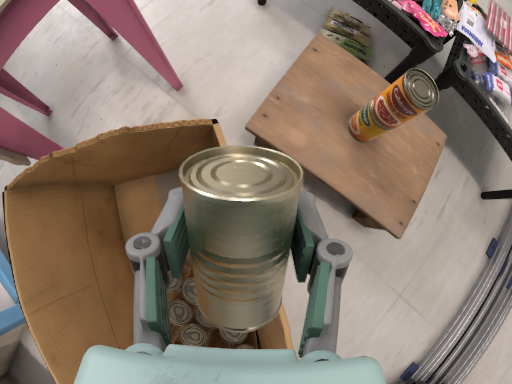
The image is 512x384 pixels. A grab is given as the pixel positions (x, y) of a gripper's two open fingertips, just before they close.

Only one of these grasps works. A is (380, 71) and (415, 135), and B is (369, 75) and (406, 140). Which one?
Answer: A

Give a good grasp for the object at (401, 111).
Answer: [[391, 72], [424, 122]]

